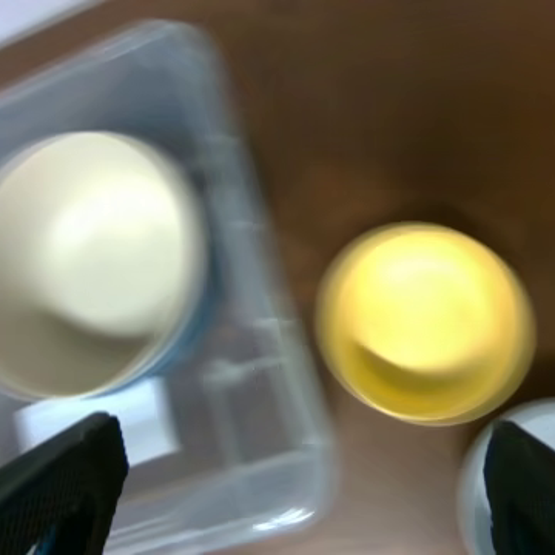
Pick the white label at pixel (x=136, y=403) as your reference: is the yellow bowl at pixel (x=423, y=309) to the left or to the right in the frame?
Right.
If the robot picked up the yellow bowl at pixel (x=423, y=309) and carried it over to the white label, would it move up or down in the image?
Down.
